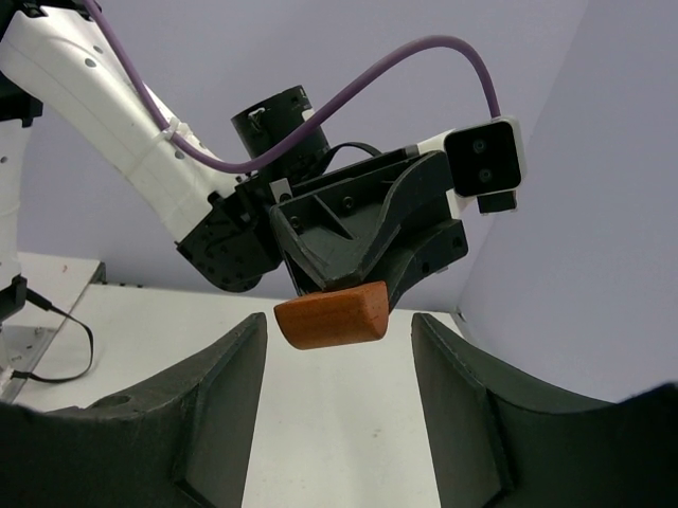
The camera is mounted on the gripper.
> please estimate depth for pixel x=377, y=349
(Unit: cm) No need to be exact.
74 cm
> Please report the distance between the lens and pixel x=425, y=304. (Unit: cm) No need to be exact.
91 cm
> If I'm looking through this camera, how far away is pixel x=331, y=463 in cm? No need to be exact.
52 cm
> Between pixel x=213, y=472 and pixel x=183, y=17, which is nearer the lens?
pixel x=213, y=472
